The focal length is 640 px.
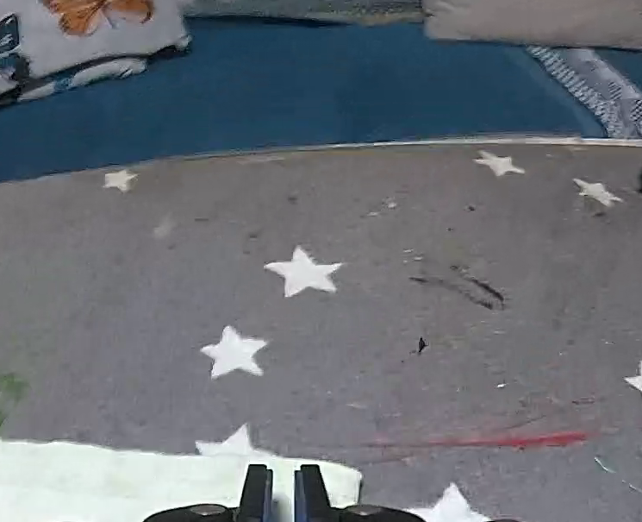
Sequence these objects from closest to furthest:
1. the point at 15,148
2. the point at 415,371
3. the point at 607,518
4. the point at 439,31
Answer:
the point at 607,518, the point at 415,371, the point at 15,148, the point at 439,31

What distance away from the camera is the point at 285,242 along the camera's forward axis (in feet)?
0.92

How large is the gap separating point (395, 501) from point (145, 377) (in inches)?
3.93

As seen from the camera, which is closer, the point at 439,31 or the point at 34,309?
the point at 34,309

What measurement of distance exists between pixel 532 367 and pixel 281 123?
892mm

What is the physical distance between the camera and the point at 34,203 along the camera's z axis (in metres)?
0.32

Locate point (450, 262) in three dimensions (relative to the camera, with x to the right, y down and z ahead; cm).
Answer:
(5.5, 0.0, 26.7)

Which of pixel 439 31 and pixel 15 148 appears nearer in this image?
pixel 15 148

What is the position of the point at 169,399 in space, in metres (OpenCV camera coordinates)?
(-0.052, 0.047, 0.212)

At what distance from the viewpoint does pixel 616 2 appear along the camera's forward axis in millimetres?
1348

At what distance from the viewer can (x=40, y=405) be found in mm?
211

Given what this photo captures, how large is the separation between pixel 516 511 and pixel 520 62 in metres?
1.27

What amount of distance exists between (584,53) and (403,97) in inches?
20.77

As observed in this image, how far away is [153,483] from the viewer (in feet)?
0.58

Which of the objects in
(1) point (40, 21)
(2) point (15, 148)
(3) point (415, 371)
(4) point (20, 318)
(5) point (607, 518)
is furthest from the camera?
(1) point (40, 21)

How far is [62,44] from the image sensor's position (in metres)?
1.19

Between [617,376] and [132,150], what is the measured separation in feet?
3.03

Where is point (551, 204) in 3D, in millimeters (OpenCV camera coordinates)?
(113, -29, 301)

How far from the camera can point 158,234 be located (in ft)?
0.94

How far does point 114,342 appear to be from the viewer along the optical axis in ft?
0.77

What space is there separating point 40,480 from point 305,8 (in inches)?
57.79

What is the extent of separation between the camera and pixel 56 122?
3.621ft

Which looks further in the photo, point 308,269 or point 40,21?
point 40,21
